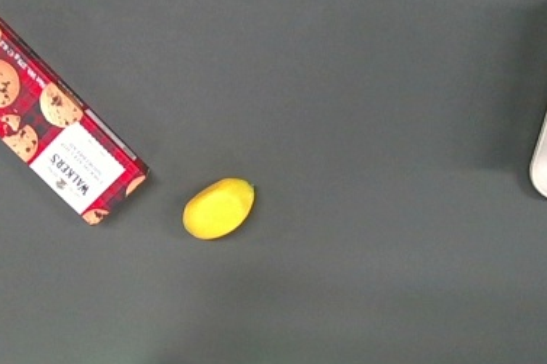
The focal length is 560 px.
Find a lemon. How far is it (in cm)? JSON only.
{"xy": [219, 209], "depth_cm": 59.2}
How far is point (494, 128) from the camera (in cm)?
59.7
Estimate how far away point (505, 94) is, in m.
0.585
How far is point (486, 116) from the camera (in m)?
0.593
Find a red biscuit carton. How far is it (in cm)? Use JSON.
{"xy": [34, 116], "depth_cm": 57.8}
